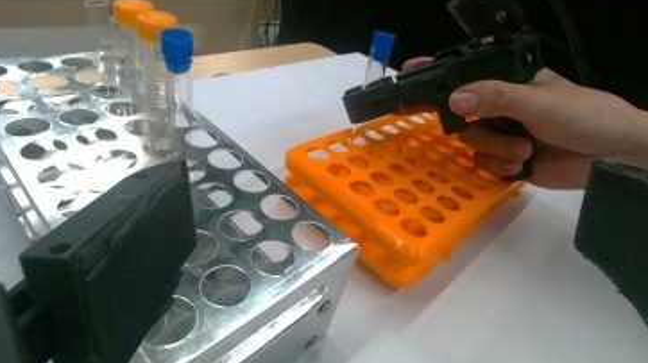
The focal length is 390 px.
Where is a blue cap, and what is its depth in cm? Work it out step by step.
Pixel: (176, 36)
Edges: (177, 27), (177, 72)
Apparent size = 72 − 27 = 45 px
Physical size ≈ 2.3 cm
Depth = focal length × physical size ÷ apparent size = 390 × 2.3 ÷ 45 = 19.9 cm
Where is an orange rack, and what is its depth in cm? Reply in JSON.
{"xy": [387, 176], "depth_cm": 28.6}
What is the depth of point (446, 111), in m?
0.272
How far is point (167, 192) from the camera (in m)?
0.077
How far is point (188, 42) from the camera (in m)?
0.198
